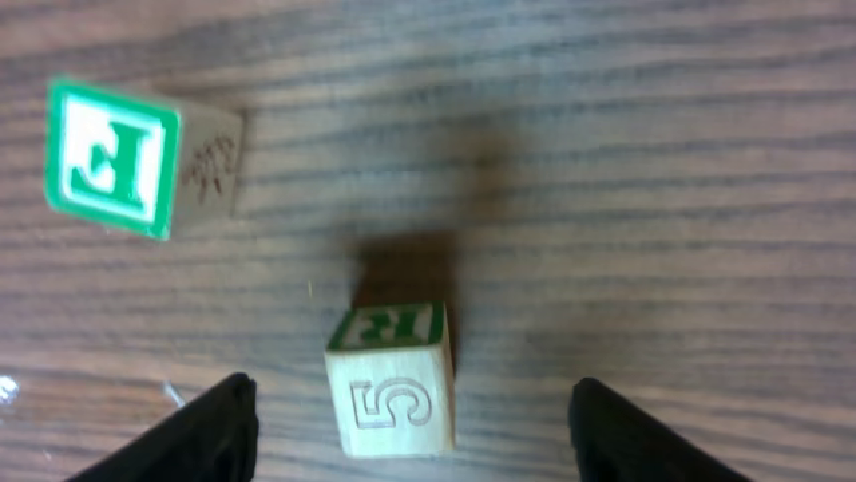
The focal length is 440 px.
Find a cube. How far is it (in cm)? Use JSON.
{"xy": [388, 354], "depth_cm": 10.4}
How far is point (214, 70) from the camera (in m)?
0.12
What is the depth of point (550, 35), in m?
0.11
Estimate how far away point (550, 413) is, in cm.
13.8
